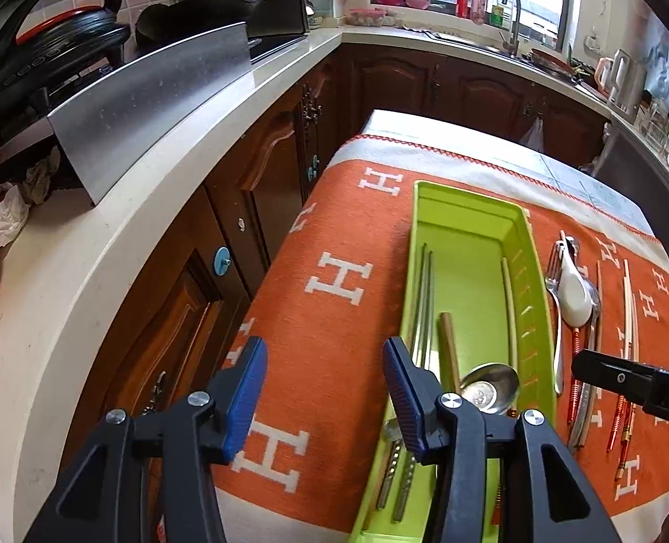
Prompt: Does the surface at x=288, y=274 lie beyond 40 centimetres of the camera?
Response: Nope.

